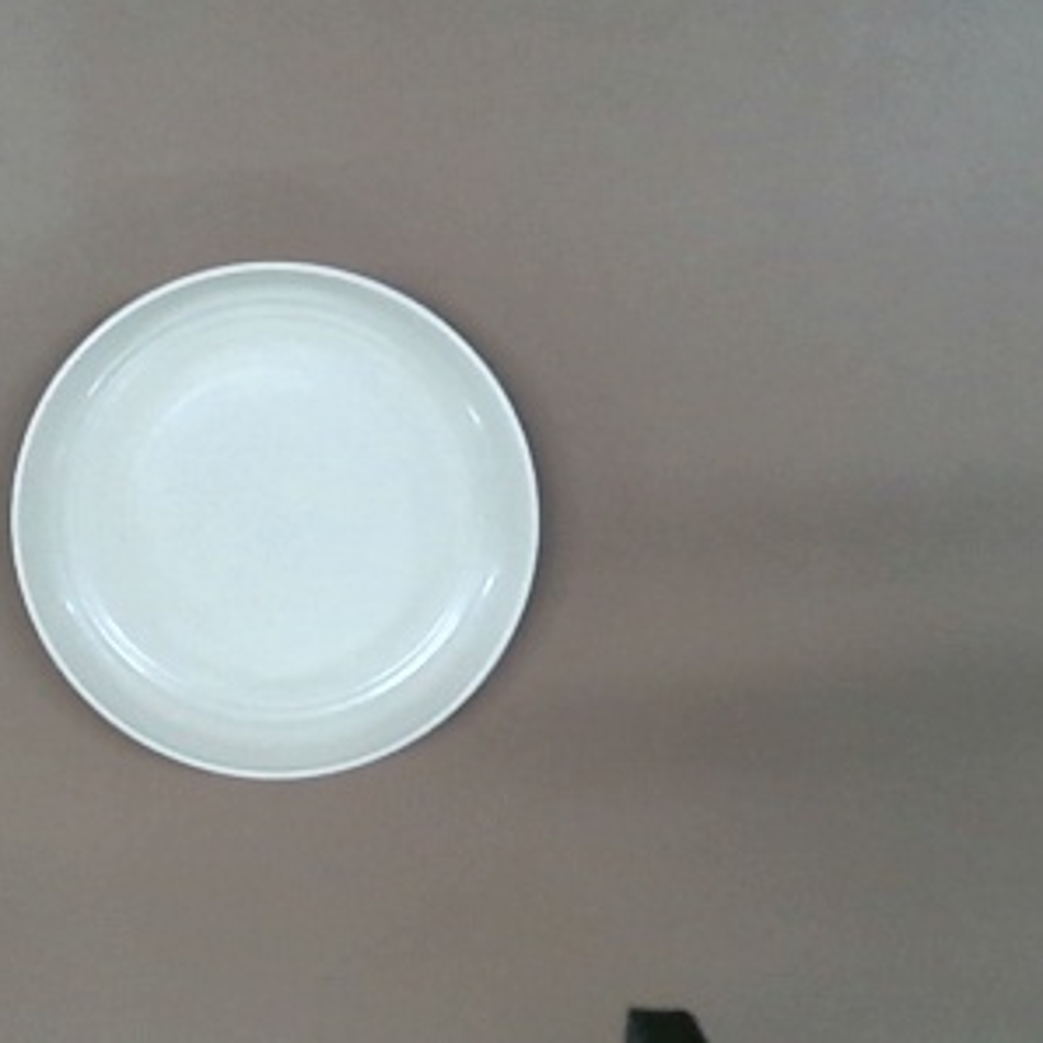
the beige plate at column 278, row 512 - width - 0.200 meters.
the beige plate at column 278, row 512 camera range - 0.529 meters.
